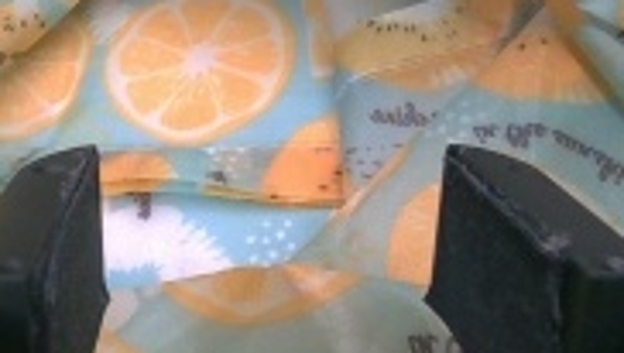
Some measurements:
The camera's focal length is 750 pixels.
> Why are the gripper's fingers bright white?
They aren't white; they're black.
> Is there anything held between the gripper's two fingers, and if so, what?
Unclear; patterned fabric lies between them
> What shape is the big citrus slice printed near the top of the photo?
It is round, with wedge-shaped segments inside.
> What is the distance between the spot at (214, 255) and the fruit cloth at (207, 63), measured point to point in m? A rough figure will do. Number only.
0.06
